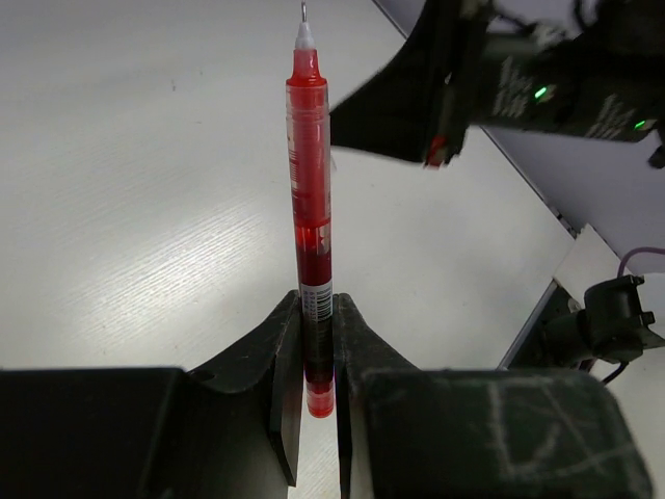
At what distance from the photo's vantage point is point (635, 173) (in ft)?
2.159

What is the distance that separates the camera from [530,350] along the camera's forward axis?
543mm

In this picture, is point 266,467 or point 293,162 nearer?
point 266,467

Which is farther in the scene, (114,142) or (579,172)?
(579,172)

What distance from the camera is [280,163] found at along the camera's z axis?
0.489 meters

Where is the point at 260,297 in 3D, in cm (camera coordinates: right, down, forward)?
(-7.6, 4.3, 41.0)

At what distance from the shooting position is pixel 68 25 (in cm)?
43.4

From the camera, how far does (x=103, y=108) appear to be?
1.360ft

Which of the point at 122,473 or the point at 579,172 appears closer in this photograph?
the point at 122,473

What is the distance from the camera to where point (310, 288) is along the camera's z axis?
0.373 feet

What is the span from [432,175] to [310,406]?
0.524 metres

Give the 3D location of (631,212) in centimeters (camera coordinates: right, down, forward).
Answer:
(50.7, -7.3, 69.0)

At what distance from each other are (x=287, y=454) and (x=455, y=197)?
572 mm

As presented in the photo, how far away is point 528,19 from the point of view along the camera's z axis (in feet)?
2.126

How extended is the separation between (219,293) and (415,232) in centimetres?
27.4

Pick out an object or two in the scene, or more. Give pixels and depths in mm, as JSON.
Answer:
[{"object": "pen", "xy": [310, 198], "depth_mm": 100}]

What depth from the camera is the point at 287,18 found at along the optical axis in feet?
1.981

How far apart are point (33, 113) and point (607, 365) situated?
31.02 inches
